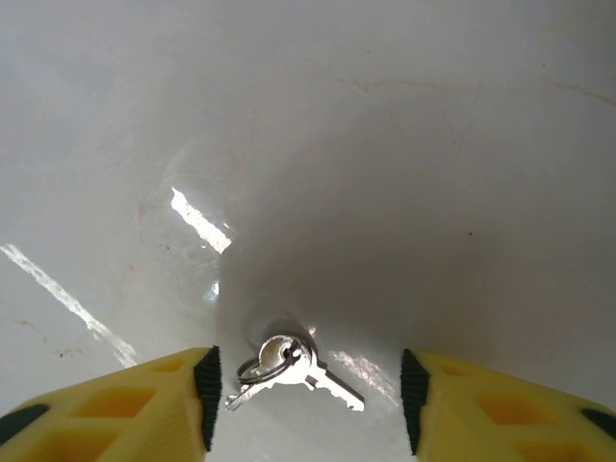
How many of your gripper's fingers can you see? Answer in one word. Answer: Two
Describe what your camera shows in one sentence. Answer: Small silver keys on a metal ring lie on a smooth, slightly marked grey surface, between the yellow, black-tipped fingers of my gripper.
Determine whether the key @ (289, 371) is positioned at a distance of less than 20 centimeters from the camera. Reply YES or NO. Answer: YES
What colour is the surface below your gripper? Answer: Grey
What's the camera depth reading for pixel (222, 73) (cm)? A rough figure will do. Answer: 9 centimeters
